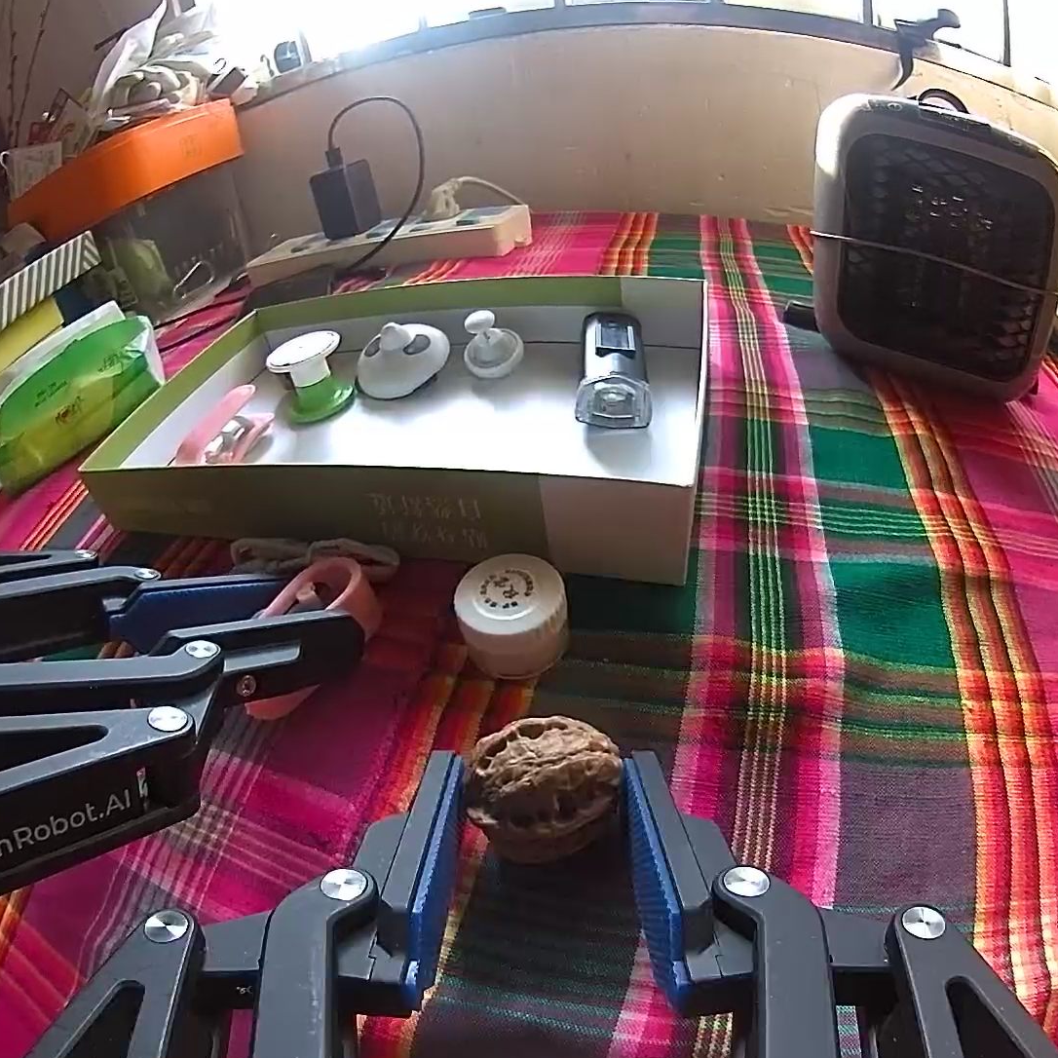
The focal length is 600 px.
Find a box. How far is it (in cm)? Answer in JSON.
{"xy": [413, 472], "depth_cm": 15.2}
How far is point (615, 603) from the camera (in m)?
0.160
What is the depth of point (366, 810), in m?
0.131
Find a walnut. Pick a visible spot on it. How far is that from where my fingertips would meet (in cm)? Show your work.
Where the fingertips would meet: pixel (541, 783), depth: about 12.9 cm
Walnut: pixel (543, 784), depth: about 10.7 cm
Forward = object depth - fingertip depth = 10.7 - 12.9 = -2.2 cm
Right of the fingertips: about 0.0 cm
Down from the fingertips: about -0.6 cm
Straight-line distance = sqrt(forward^2 + right^2 + down^2) = sqrt((-2.2)^2 + 0.0^2 + (-0.6)^2) = 2.3 cm
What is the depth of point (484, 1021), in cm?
9.7
